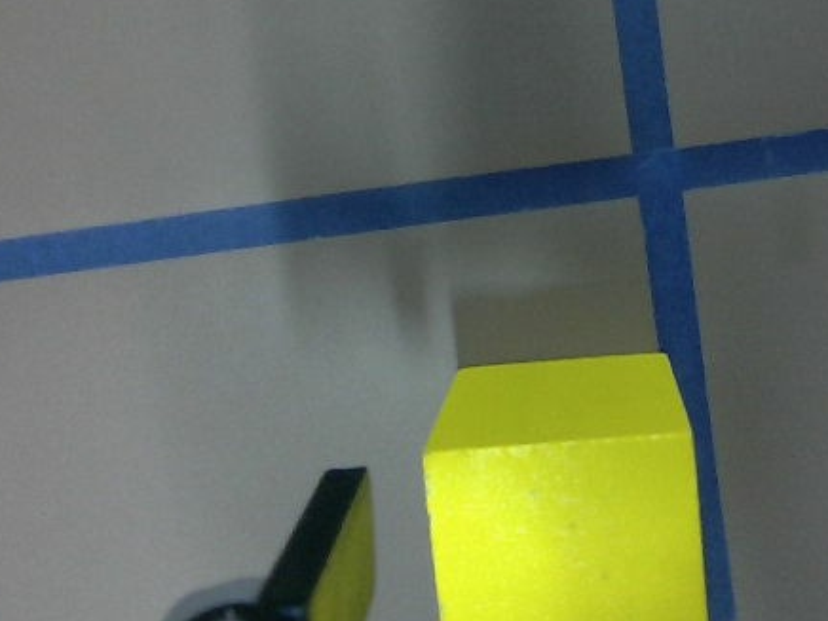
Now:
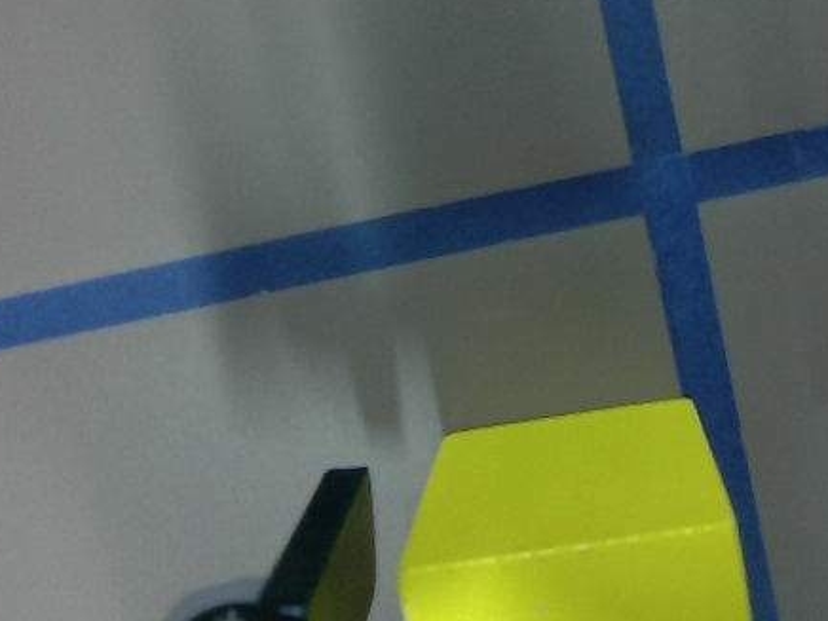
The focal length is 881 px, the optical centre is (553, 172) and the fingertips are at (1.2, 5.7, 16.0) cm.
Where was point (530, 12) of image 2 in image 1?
[556, 17]
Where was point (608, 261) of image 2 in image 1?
[605, 233]
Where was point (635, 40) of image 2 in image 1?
[641, 50]
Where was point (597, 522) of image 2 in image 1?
[583, 428]
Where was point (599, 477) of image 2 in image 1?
[586, 401]
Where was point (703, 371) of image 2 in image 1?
[678, 331]
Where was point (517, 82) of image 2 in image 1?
[541, 76]
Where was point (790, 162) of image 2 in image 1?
[763, 162]
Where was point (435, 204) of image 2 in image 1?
[467, 174]
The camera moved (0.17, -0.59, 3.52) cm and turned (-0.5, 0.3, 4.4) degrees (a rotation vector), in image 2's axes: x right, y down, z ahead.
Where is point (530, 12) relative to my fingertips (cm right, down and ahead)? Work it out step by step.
Same point in image 1: (556, 17)
Lens distortion: small
Corrected for the turn = (556, 17) rotated by (0.5, -0.3, -4.4) degrees = (539, 9)
Parallax in x = 539 - 530 = 9 px, too small to triangulate
Estimated depth ≈ 16.6 cm
Right of the camera = (x - centre x) × depth / focal length = (530 - 553) × 16.6 / 881 = -0.4 cm
Down from the camera = (y - centre y) × depth / focal length = (12 - 172) × 16.6 / 881 = -3.0 cm
From the fingertips = (right, down, depth) - fingertips = (-0.4, -3.0, 16.6) - (1.2, 5.7, 16.0) = (-1.6, -8.7, 0.6) cm
If I closed now, would that point be between the fingertips? no
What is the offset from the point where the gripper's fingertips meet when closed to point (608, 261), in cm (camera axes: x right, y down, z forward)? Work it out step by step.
Same point in image 1: (605, 233)
Lens distortion: small
Corrected for the turn = (605, 233) rotated by (0.5, -0.3, -4.4) degrees = (605, 221)
Parallax in y = 221 - 261 = -40 px
Pixels from centre = 221 - 172 = 49 px
Depth = (focal length × move down - pixels from centre × move ahead) / parallax = (881 × (-0.59) - 49 × 3.52) / (-40) = (-519.79 - 172.48) / (-40) = -692.27 / (-40) = 17.3 cm
Right of the camera = (x - centre x) × depth / focal length = (608 - 553) × 17.3 / 881 = 1.1 cm
Down from the camera = (y - centre y) × depth / focal length = (261 - 172) × 17.3 / 881 = 1.7 cm
From the fingertips = (right, down, depth) - fingertips = (1.1, 1.7, 17.3) - (1.2, 5.7, 16.0) = (-0.1, -4.0, 1.3) cm
If I closed now, would that point be between the fingertips? no
